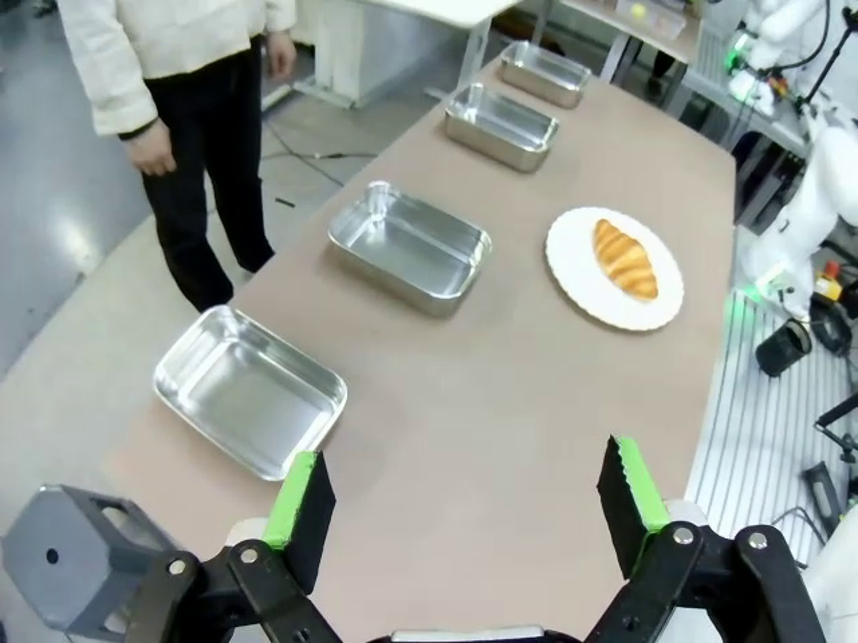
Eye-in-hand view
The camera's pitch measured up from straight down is 33°.
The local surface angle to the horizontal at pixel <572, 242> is 8°.
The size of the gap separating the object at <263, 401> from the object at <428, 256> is 0.13 m.
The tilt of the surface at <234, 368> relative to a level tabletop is 5°.
